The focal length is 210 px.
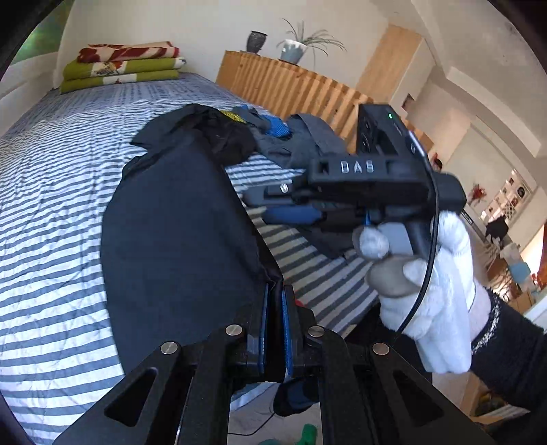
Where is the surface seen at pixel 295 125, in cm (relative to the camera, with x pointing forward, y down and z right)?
(56.4, -30.9, 6.2)

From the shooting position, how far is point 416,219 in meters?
0.106

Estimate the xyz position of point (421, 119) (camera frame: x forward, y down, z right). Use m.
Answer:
(3.127, -2.292, 3.025)

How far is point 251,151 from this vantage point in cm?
47.7

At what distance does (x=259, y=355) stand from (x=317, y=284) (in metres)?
0.255

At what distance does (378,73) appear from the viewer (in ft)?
8.511

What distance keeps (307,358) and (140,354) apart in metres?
0.188

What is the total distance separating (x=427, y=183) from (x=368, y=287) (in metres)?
0.286

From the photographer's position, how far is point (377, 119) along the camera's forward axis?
0.126 m

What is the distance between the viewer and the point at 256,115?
2.052 feet

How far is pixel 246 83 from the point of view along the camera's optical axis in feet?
3.424

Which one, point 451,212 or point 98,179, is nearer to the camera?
point 451,212

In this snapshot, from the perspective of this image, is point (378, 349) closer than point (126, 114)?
Yes

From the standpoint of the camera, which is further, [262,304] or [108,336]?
[108,336]

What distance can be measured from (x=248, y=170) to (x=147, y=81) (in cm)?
121.4

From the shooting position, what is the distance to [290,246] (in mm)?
344

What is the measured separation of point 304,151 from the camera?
511mm
